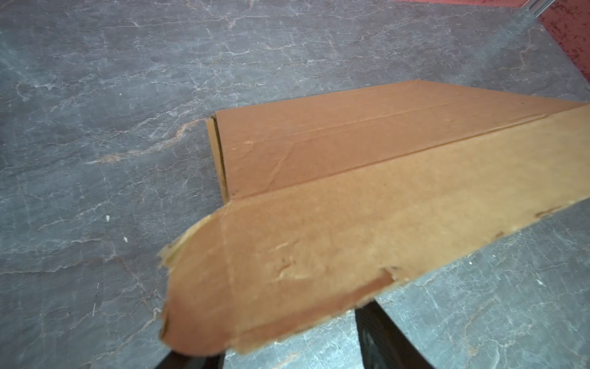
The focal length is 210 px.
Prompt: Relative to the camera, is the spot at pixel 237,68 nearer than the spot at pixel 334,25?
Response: Yes

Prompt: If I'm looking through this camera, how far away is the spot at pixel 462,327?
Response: Approximately 22.8 centimeters

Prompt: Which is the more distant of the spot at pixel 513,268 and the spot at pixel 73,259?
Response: The spot at pixel 513,268

